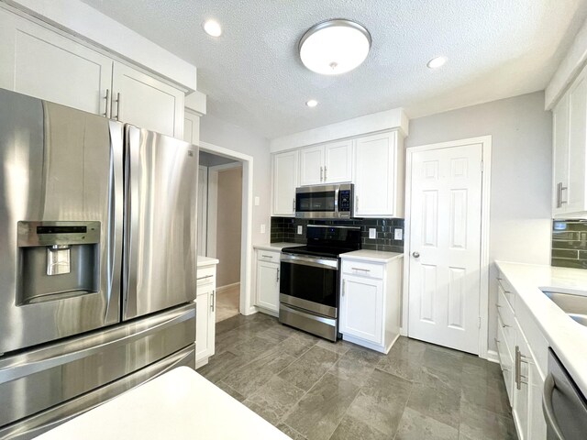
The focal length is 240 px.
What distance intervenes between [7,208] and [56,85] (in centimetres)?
73

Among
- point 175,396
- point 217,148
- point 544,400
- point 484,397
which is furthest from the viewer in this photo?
point 217,148

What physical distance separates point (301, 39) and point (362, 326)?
2483 mm

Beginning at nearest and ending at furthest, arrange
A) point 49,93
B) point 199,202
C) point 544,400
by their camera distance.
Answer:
point 544,400 → point 49,93 → point 199,202

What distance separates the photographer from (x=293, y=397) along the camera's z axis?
5.80 feet

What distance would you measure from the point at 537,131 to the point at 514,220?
798mm

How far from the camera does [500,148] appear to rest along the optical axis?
2.27 meters

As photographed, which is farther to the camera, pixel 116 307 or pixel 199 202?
pixel 199 202

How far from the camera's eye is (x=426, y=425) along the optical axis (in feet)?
5.04

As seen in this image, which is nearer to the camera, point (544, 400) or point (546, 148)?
point (544, 400)

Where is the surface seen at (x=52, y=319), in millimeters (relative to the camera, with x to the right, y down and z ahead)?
(-1059, 438, 1064)

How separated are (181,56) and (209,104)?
747mm

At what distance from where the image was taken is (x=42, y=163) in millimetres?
1032

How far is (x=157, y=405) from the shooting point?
57 centimetres

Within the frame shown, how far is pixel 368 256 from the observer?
247cm

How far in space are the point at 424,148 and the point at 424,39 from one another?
1.28 metres

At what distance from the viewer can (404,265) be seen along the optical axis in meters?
2.73

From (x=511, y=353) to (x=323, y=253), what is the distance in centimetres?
164

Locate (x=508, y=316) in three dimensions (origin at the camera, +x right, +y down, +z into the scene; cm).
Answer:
(144, 65, 162)

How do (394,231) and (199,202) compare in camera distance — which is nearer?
(394,231)

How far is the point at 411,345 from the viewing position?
2.53 metres

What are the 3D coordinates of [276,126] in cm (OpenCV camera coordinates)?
(-22, -118, 307)

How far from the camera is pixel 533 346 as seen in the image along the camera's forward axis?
108 cm
